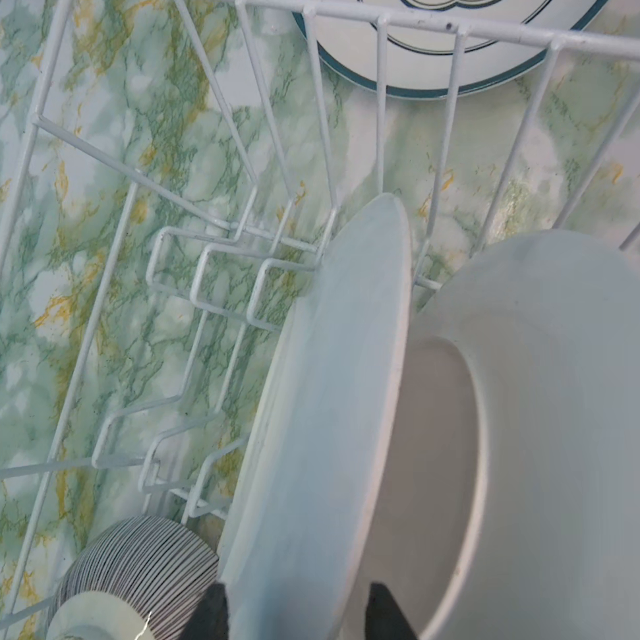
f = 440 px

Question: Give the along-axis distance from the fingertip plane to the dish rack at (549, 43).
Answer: About 3.5 inches.

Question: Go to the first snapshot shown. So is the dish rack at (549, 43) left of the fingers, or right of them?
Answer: Right.

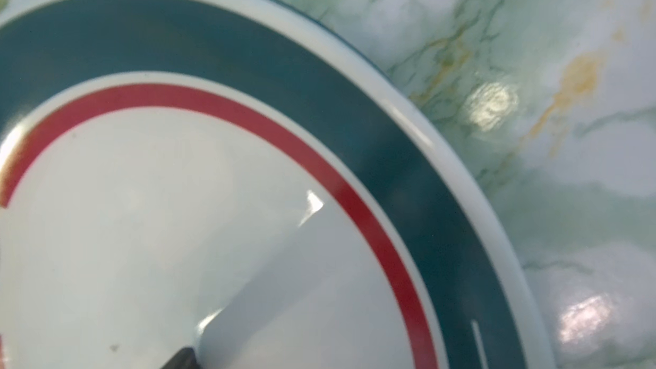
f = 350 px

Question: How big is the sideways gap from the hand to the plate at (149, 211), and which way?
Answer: Left 2.1 inches.

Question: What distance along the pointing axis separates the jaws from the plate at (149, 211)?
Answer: About 0.8 inches.

